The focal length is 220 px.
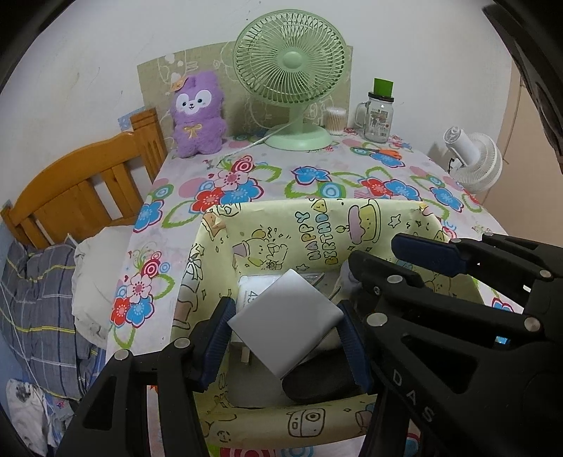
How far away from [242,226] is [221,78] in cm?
49.9

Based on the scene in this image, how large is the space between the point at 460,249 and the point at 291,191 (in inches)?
10.87

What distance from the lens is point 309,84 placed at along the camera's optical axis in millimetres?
318

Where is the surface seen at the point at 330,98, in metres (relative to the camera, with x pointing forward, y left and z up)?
(0.523, -0.140, 0.435)

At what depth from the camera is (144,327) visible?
0.188m

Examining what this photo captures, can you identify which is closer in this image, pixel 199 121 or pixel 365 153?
pixel 199 121

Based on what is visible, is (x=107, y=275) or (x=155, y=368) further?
(x=107, y=275)

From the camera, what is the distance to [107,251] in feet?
1.128

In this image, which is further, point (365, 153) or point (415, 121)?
point (415, 121)

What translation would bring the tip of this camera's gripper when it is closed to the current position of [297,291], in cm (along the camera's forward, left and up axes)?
(-2.5, -0.7, 1.2)

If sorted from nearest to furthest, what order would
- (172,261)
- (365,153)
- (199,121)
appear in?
1. (172,261)
2. (199,121)
3. (365,153)

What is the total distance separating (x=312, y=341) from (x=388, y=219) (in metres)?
0.131

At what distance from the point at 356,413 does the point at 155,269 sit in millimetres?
263

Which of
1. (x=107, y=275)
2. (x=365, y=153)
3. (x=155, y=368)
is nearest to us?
(x=155, y=368)

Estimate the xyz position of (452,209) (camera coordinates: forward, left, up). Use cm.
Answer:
(31.5, -32.0, 6.9)

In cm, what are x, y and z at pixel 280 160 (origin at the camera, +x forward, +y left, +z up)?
(41.8, 0.6, 17.4)

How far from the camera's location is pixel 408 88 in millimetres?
506

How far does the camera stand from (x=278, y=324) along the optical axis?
0.314ft

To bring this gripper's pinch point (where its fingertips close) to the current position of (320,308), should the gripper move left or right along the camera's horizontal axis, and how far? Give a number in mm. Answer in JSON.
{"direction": "right", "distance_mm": 18}

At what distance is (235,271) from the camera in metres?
0.196

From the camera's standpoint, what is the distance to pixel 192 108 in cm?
39.0

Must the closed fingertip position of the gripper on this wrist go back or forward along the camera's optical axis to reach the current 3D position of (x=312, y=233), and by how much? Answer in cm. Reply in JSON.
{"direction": "forward", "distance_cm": 4.8}

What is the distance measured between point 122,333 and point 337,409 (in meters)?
0.232

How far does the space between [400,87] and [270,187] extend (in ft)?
2.047

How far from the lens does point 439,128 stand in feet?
2.077

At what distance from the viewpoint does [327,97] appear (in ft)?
1.703

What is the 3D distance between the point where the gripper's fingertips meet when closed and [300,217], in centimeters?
6.9
